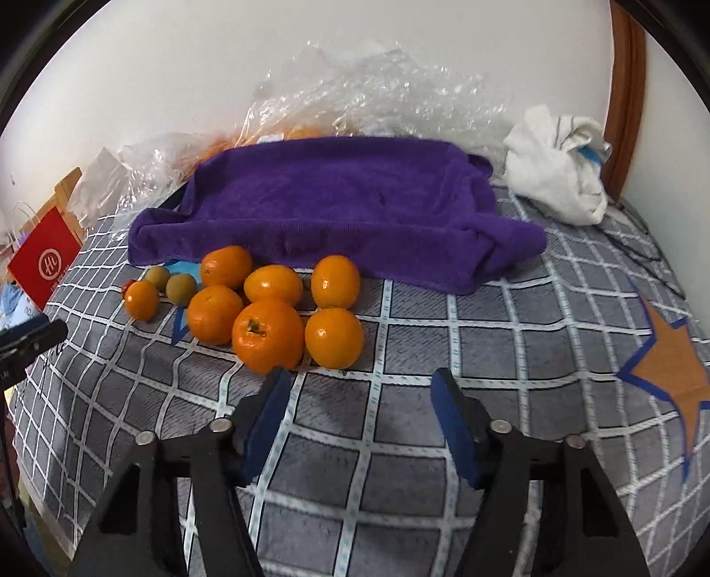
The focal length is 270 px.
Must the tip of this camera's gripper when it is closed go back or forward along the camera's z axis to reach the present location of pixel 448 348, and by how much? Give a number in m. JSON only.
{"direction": "forward", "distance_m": 0.021}

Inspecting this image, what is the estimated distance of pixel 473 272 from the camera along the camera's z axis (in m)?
0.164

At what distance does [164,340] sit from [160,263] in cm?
11.0

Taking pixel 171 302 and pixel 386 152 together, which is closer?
pixel 171 302

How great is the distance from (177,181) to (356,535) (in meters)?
0.482

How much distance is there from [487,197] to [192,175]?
33.9 cm

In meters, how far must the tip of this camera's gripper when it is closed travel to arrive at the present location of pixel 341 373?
0.021

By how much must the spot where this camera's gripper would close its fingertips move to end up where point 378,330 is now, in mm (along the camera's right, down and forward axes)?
(10, -19, 33)

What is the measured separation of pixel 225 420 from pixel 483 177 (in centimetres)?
26.3

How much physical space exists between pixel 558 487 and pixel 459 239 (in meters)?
0.145

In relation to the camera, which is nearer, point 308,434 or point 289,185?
point 308,434

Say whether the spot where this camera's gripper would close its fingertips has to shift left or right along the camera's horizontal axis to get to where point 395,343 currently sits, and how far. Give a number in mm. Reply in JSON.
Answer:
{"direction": "right", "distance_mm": 19}

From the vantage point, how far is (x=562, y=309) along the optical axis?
14.9cm

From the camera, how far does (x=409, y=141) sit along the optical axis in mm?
291

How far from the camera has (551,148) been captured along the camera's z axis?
0.201 meters

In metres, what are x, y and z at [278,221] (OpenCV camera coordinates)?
(-0.059, -0.057, 0.182)

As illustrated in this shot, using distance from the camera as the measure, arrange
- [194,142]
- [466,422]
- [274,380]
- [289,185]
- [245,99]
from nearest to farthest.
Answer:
[466,422]
[274,380]
[289,185]
[194,142]
[245,99]

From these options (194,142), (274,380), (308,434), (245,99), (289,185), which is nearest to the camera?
(274,380)

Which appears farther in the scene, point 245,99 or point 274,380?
point 245,99

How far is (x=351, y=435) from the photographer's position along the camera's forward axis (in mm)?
124

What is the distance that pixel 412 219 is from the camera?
22.6 cm

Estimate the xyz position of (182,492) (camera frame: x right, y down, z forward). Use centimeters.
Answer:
(-9.8, 10.4, 9.8)

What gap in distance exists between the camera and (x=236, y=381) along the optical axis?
0.141m

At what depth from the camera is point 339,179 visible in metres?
0.288

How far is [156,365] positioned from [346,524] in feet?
0.521

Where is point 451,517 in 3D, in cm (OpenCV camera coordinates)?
(4.0, 9.6, 8.9)

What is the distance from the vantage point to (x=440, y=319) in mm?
164
